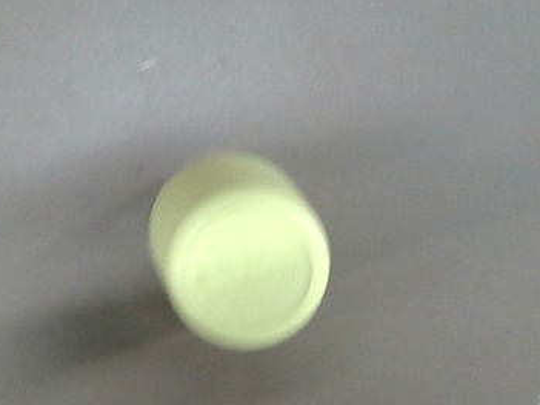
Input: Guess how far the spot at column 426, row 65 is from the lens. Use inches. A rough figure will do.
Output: 12 in
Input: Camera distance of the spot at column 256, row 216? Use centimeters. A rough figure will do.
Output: 20 cm
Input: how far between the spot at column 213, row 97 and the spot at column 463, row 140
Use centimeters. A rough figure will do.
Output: 12 cm
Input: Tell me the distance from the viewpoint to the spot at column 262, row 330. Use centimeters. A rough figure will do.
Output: 21 cm
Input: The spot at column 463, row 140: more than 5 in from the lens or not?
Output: yes
